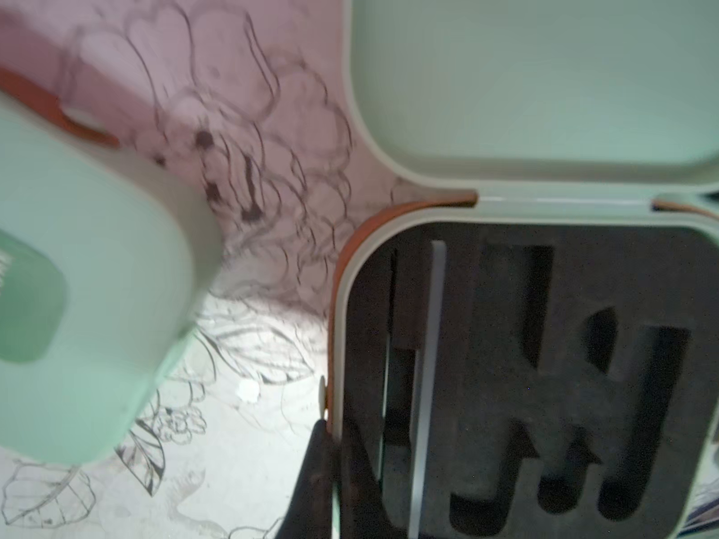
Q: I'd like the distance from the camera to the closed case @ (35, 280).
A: 8.2 cm.
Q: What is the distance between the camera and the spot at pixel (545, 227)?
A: 7.7 cm.
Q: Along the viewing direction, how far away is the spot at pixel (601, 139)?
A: 7.9 cm.
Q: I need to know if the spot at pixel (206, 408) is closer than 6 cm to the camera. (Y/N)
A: N.
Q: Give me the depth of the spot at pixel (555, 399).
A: 9.4 cm.
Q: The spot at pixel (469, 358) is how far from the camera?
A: 8.8 cm.
